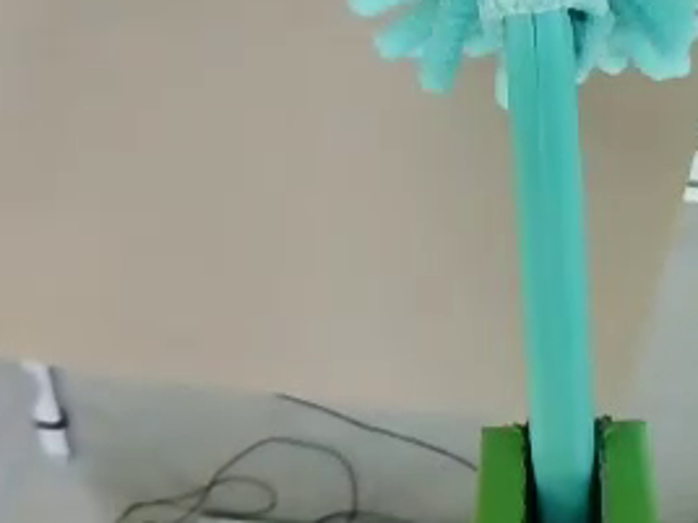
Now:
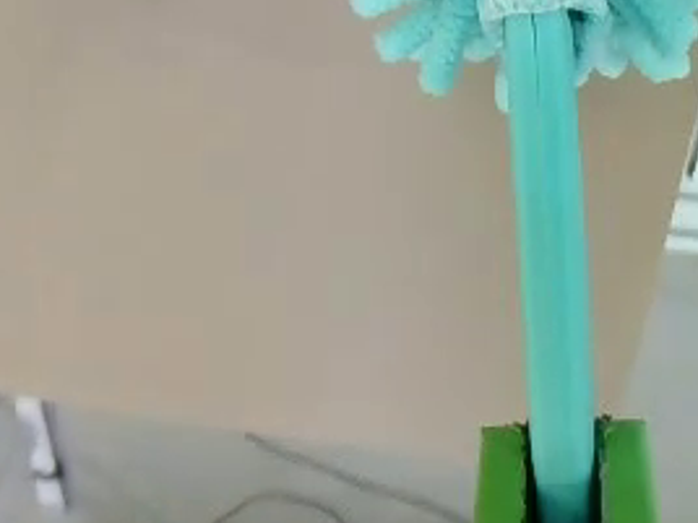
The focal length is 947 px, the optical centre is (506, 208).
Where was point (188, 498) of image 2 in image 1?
[194, 445]
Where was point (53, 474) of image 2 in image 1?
[57, 424]
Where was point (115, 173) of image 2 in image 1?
[120, 136]
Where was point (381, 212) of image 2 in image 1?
[394, 171]
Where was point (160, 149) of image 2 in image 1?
[165, 111]
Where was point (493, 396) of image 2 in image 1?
[508, 355]
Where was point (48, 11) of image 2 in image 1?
out of view
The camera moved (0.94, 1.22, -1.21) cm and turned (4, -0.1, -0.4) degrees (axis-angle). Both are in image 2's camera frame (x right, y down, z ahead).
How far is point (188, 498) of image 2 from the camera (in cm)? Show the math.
Same point in image 1: (194, 445)
Lens distortion: too large to triangulate
Depth ~ 180.7 cm
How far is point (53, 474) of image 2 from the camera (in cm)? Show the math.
Same point in image 1: (57, 424)
Lens distortion: too large to triangulate
Depth ~ 175.3 cm
